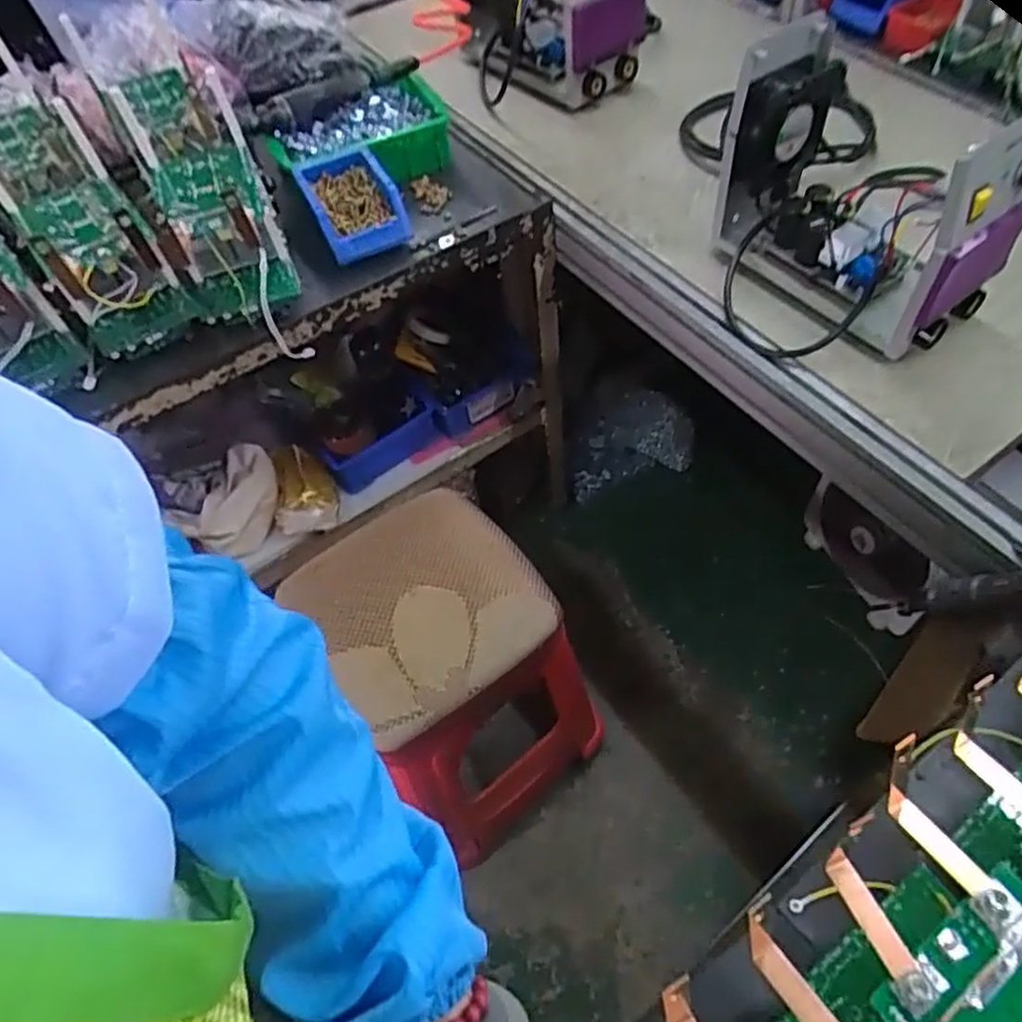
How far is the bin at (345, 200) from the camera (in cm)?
95.6
